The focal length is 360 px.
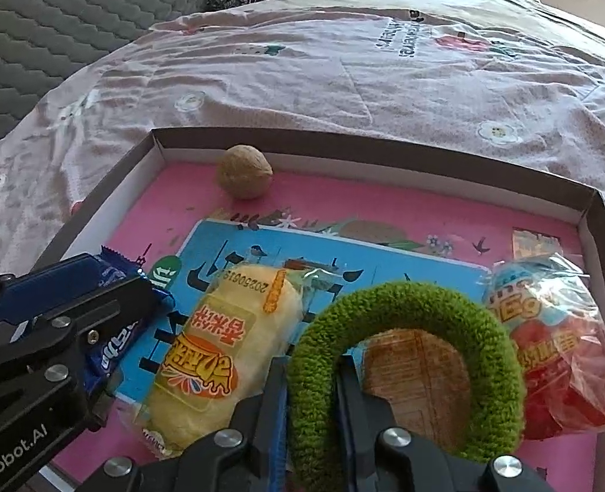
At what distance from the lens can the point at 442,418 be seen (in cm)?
9.5

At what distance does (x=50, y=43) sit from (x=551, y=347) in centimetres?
84.6

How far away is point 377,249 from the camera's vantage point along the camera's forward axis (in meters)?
0.185

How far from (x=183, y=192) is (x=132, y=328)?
0.107 m

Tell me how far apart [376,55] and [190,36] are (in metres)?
0.362

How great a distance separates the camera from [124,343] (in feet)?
0.522

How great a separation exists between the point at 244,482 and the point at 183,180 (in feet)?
0.715

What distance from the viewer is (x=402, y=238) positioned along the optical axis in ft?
0.617

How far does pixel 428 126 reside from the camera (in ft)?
0.818

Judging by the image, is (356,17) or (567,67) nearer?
(567,67)

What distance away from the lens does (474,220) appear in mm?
189

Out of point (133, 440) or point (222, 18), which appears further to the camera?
point (222, 18)

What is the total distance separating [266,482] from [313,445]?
0.029 meters

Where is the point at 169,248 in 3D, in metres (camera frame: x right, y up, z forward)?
(-0.080, 0.000, 0.207)

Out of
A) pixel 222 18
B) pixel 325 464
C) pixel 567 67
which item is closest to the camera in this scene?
pixel 325 464

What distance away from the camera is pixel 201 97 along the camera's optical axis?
1.068 feet

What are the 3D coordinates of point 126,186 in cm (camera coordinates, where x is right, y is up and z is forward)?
(-12.4, 4.4, 23.2)

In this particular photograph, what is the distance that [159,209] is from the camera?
23.0 centimetres

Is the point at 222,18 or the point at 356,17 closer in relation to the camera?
the point at 356,17

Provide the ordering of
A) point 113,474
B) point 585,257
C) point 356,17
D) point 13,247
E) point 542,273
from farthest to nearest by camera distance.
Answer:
point 356,17
point 13,247
point 585,257
point 542,273
point 113,474

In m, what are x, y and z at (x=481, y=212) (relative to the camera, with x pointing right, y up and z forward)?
(0.104, 0.021, 0.192)

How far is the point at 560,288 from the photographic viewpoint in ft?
0.335

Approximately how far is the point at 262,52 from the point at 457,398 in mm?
433
